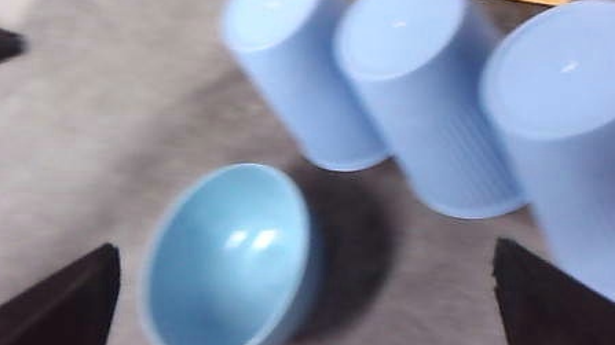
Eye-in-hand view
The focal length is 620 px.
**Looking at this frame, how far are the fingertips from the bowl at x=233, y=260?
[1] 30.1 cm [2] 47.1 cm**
1

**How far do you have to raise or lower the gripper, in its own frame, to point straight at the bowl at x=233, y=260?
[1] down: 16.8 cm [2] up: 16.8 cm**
1

